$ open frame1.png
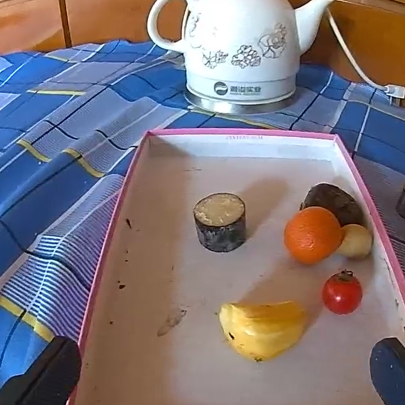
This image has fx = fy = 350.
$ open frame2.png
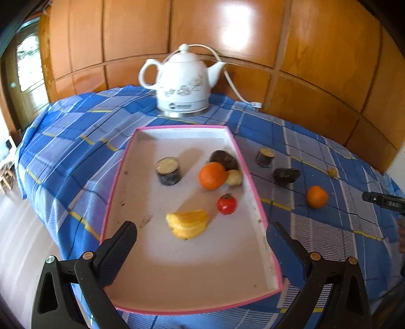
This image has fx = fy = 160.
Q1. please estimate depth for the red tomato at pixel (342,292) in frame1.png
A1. 200 millimetres.

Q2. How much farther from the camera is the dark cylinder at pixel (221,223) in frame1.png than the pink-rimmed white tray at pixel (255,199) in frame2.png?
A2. 42 millimetres.

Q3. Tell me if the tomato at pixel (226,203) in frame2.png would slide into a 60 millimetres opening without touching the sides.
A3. Yes.

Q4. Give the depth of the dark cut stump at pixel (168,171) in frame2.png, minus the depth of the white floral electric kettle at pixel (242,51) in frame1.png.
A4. -144 millimetres.

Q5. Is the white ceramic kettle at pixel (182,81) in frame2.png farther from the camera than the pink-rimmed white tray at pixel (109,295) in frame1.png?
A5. Yes.

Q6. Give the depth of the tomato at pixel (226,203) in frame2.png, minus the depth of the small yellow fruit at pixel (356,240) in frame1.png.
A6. -44 millimetres.

